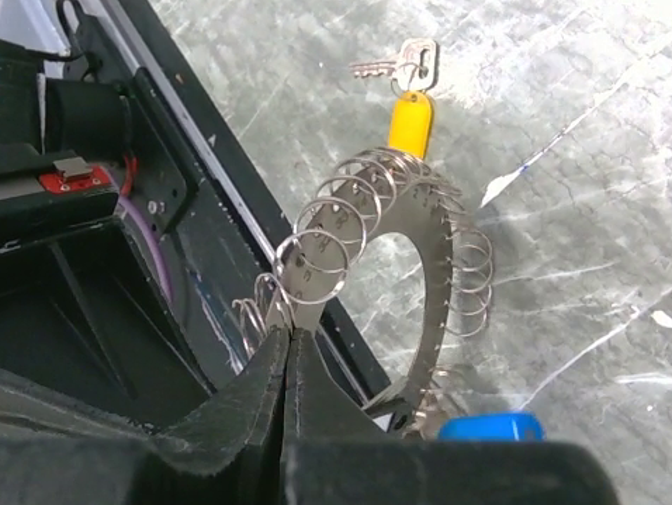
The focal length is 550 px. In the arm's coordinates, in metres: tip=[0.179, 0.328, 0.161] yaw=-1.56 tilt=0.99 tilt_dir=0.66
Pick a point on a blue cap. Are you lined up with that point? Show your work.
Blue cap: pixel (504, 424)
Where the gripper would land if it went straight down: (515, 279)
Gap right in the image ≈ 0.007 m
Gap up in the image ≈ -0.062 m
Image right, in the arm's axes = (cos(yaw), sin(yaw)) = (cos(-1.56), sin(-1.56)) = (0.011, -1.000)
Image up, in the arm's axes = (-sin(yaw), cos(yaw)) = (1.000, 0.011)
Move = gap right × image right + gap up × image up = 0.007 × (0.011, -1.000) + (-0.062) × (1.000, 0.011) = (-0.062, -0.008) m
New position = tip + move = (0.179, 0.328) + (-0.062, -0.008) = (0.117, 0.320) m
Distance to move = √((-0.062)² + (-0.008)²) = 0.063 m
Lined up (within 0.02 m)? 0.063 ≥ 0.02, so no
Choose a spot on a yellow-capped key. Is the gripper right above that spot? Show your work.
Yellow-capped key: pixel (414, 113)
Where the gripper would land if it went straight down: (515, 279)
Gap right in the image ≈ -0.052 m
Gap up in the image ≈ 0.079 m
Image right, in the arm's axes = (cos(yaw), sin(yaw)) = (cos(-1.56), sin(-1.56)) = (0.011, -1.000)
Image up, in the arm's axes = (-sin(yaw), cos(yaw)) = (1.000, 0.011)
Move = gap right × image right + gap up × image up = -0.052 × (0.011, -1.000) + 0.079 × (1.000, 0.011) = (0.078, 0.053) m
New position = tip + move = (0.179, 0.328) + (0.078, 0.053) = (0.257, 0.381) m
Distance to move = √(0.078² + 0.053²) = 0.094 m
Lined up (within 0.02 m)? 0.094 ≥ 0.02, so no
